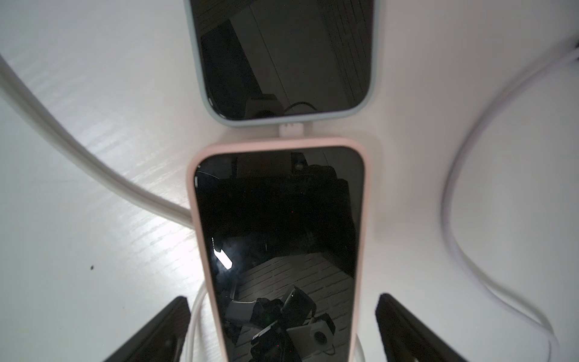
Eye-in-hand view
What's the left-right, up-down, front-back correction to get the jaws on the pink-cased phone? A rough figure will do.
0 cm to the right / 6 cm up / 2 cm forward
